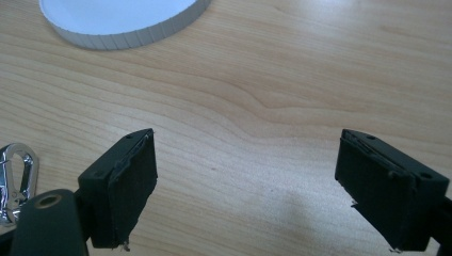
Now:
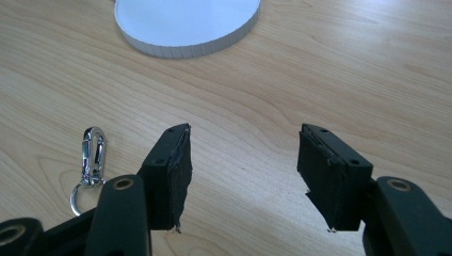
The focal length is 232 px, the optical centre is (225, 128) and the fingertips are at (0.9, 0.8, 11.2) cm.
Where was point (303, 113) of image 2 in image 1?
[277, 93]
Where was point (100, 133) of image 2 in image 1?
[26, 151]
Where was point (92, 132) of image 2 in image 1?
[8, 151]
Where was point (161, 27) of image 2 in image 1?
[99, 14]
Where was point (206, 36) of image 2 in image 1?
[153, 18]
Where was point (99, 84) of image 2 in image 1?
[27, 90]
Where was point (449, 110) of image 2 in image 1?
[434, 69]
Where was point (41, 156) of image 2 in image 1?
out of view
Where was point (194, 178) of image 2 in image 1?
[155, 189]
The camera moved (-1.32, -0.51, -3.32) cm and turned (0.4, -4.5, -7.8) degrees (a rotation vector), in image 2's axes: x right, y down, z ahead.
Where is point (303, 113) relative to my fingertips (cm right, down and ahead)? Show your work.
In image 1: (277, 93)
Lens distortion: small
With the camera's turn undone = (277, 93) rotated by (-0.4, 4.5, 7.8) degrees = (301, 103)
Parallax in y = 103 - 113 = -10 px
Pixels from centre = 103 - 128 = -25 px
Depth = (focal length · move down - pixels from centre · move ahead) / parallax = (232 · (-0.51) - (-25) · (-3.32)) / (-10) = (-118.32 - 83) / (-10) = -201.32 / (-10) = 20.1 cm
Right of the camera = (x - centre x) · depth / focal length = (303 - 225) · 20.1 / 232 = 6.8 cm
Down from the camera = (y - centre y) · depth / focal length = (113 - 128) · 20.1 / 232 = -1.3 cm
Offset = (right, down, depth) - fingertips = (6.8, -1.3, 20.1) - (0.9, 0.8, 11.2) = (5.9, -2.1, 8.9) cm
Between the fingers? no
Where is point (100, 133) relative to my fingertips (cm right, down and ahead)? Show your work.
In image 1: (26, 151)
Lens distortion: small
With the camera's turn undone = (26, 151) rotated by (-0.4, 4.5, 7.8) degrees = (54, 127)
Parallax in x = 54 - 100 = -46 px
Pixels from centre = 54 - 225 = -171 px
Depth = (focal length · move right - pixels from centre · move ahead) / parallax = (232 · (-1.32) - (-171) · (-3.32)) / (-46) = (-306.24 - 567.72) / (-46) = -873.96 / (-46) = 19.0 cm
Right of the camera = (x - centre x) · depth / focal length = (100 - 225) · 19.0 / 232 = -10.2 cm
Down from the camera = (y - centre y) · depth / focal length = (133 - 128) · 19.0 / 232 = 0.4 cm
Offset = (right, down, depth) - fingertips = (-10.2, 0.4, 19.0) - (0.9, 0.8, 11.2) = (-11.1, -0.4, 7.8) cm
Between the fingers? no
